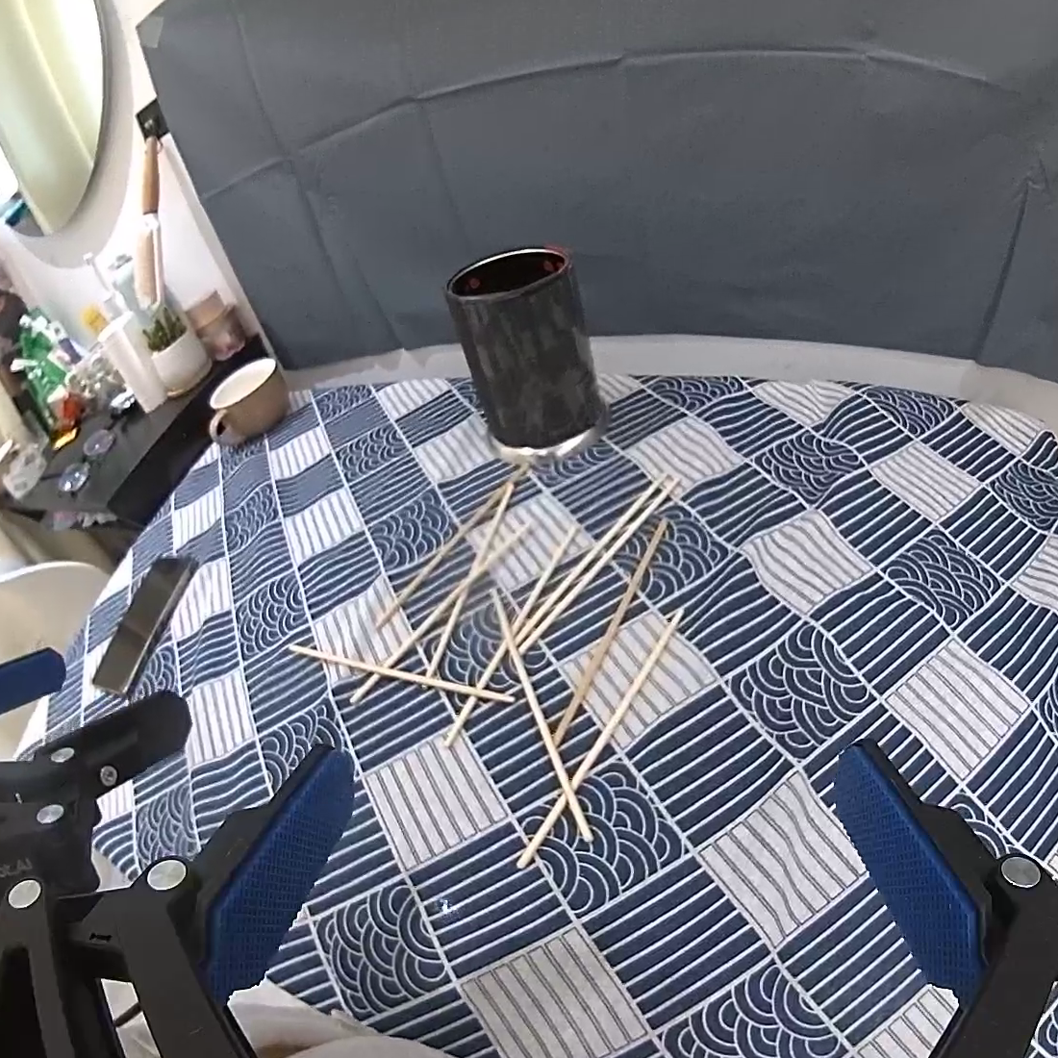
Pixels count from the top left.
<question>Quick check: width of the dark cylindrical holder?</question>
<answer>10 cm</answer>
<question>how far is the beige mug at (250,400) from the dark phone at (164,582) in real life</question>
<answer>25 cm</answer>
<question>The dark cylindrical holder — depth?</question>
<answer>40 cm</answer>
